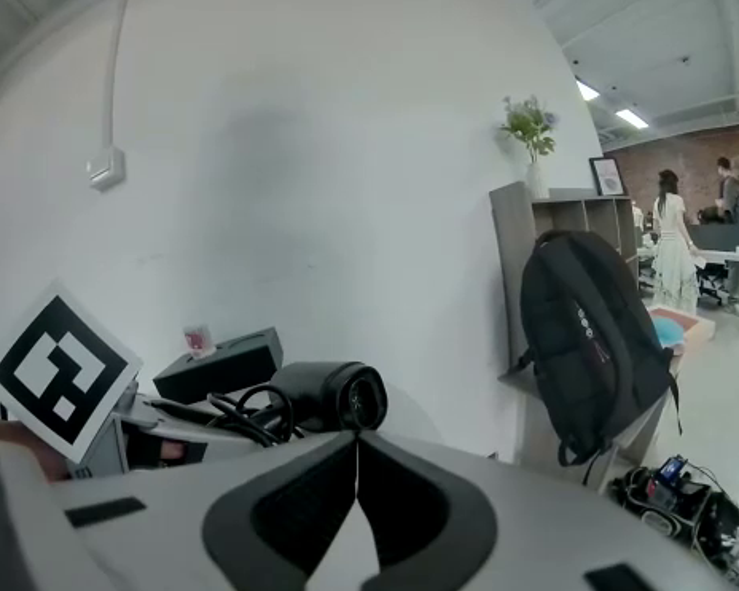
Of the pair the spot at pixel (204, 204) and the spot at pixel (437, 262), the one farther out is the spot at pixel (437, 262).
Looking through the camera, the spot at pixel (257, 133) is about 49 cm away.
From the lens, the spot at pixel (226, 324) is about 51 cm away.
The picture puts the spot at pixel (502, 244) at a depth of 69 cm.
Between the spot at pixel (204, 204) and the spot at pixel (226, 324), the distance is 29 cm.
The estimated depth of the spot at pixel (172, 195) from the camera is 45 cm.
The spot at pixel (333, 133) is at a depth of 54 cm.
